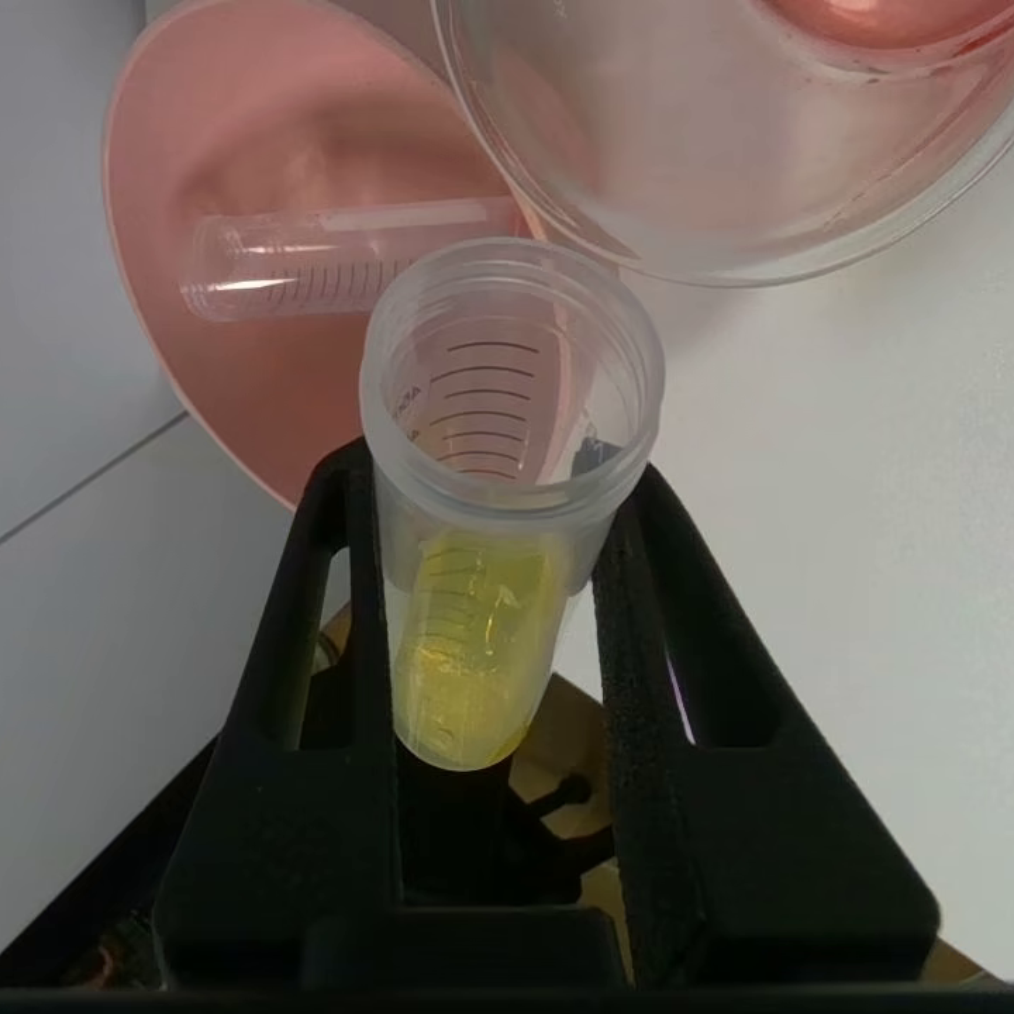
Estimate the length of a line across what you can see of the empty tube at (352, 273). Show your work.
True size ~ 3.1 cm
Edge pixels: (347, 208), (355, 313)
Apparent size = sqrt((355 - 347)**2 + (313 - 208)**2) = 105 px
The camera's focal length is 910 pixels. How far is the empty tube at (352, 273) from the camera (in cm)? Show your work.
Depth = focal length * true size / apparent size = 910 * 3.1 / 105 = 26.9 cm
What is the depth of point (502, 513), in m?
0.098
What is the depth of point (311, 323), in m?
0.301
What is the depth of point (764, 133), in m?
0.218
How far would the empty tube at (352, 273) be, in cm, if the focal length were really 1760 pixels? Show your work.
Depth = focal length * true size / apparent size = 1760 * 3.1 / 105 = 52.0 cm
